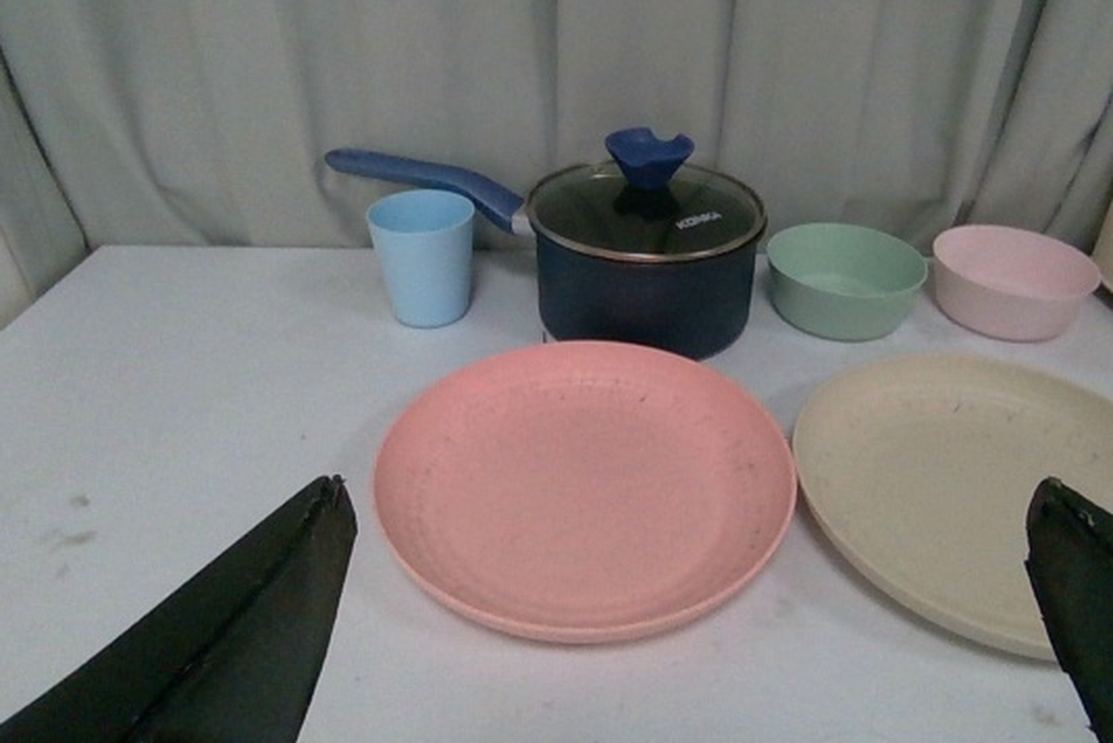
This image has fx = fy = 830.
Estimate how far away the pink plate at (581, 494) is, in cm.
43.1
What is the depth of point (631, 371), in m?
0.536
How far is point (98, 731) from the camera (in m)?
0.062
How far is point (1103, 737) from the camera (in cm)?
8.7
